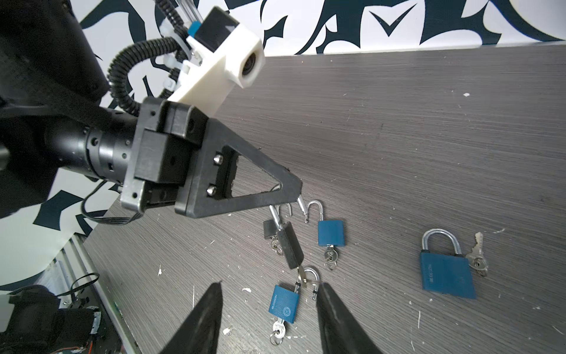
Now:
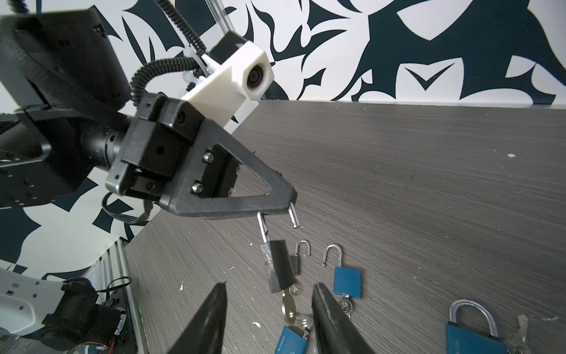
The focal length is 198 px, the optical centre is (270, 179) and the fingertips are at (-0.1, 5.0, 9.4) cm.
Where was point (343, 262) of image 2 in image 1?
[325, 216]
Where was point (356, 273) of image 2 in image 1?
[339, 223]
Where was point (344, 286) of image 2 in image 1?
[328, 237]
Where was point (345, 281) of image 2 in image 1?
[328, 233]
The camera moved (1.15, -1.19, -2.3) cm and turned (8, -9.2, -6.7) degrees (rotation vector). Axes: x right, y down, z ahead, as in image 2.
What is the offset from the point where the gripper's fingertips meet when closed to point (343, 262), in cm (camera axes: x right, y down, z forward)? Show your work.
Same point in image 1: (325, 216)
Lens distortion: small
Without the rotation = (325, 216) rotated by (-8, 9.2, 6.7) degrees = (357, 258)
Parallax in x = 357 − 343 = 14 px
Pixels from centre = 357 − 270 = 87 px
Depth = (focal length × move right − pixels from centre × move ahead) / parallax = (198 × 1.15 − 87 × (-2.3)) / 14 = (227.7 − (-200.1)) / 14 = 427.8 / 14 = 30.6 cm
Right of the camera ≈ 11.4 cm
Down from the camera ≈ 12.1 cm
Offset = (right, down, depth) − fingertips = (11.4, 12.1, 30.6) − (-0.1, 5.0, 9.4) = (11.5, 7.1, 21.2) cm
Between the fingers? no
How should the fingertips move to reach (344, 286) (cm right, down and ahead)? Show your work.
Same point in image 1: (328, 237)
Lens distortion: small
Without the rotation = (328, 237) rotated by (-8, 9.2, 6.7) degrees = (359, 283)
Parallax in x = 359 − 344 = 15 px
Pixels from centre = 359 − 270 = 89 px
Depth = (focal length × move right − pixels from centre × move ahead) / parallax = (198 × 1.15 − 89 × (-2.3)) / 15 = (227.7 − (-204.7)) / 15 = 432.4 / 15 = 28.8 cm
Right of the camera ≈ 10.8 cm
Down from the camera ≈ 14.5 cm
Offset = (right, down, depth) − fingertips = (10.8, 14.5, 28.8) − (-0.1, 5.0, 9.4) = (10.9, 9.5, 19.4) cm
Between the fingers? no
